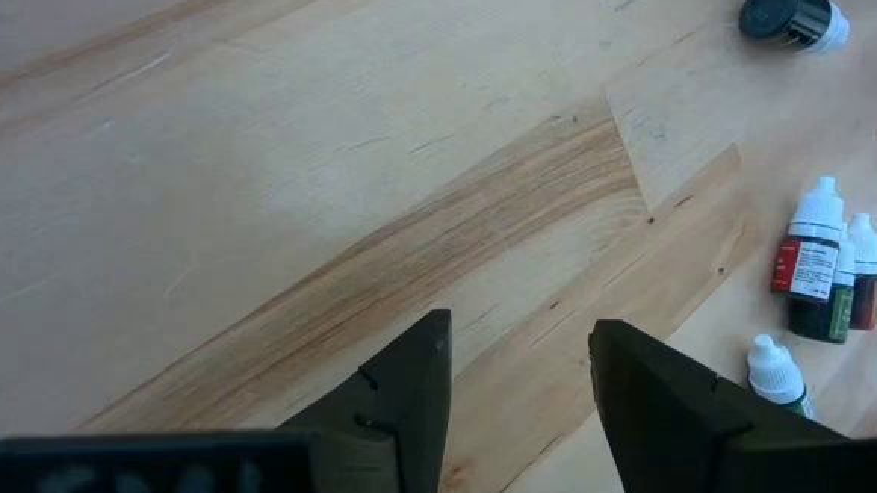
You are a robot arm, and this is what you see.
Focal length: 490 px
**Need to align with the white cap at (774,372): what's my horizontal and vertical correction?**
right 0.097 m; down 0.048 m

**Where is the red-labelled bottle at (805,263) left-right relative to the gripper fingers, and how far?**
right 0.110 m

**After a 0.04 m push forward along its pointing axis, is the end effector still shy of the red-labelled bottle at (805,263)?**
yes

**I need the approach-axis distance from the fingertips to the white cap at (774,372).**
roughly 0.056 m

